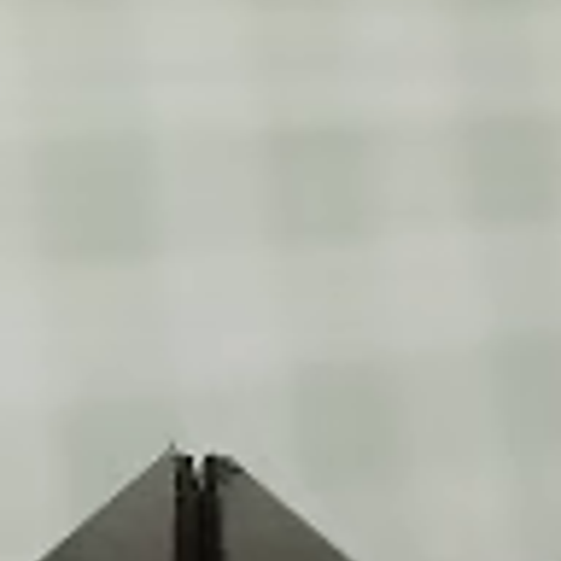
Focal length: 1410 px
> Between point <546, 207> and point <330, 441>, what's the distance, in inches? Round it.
My estimate is 5 inches.
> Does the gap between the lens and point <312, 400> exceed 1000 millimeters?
No.
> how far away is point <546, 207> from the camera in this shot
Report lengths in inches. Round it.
Roughly 20 inches.
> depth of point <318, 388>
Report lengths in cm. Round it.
Point <318, 388> sits about 45 centimeters away.
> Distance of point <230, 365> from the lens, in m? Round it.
Maybe 0.43 meters.
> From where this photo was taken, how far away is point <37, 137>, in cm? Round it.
The camera is 42 centimeters from point <37, 137>.
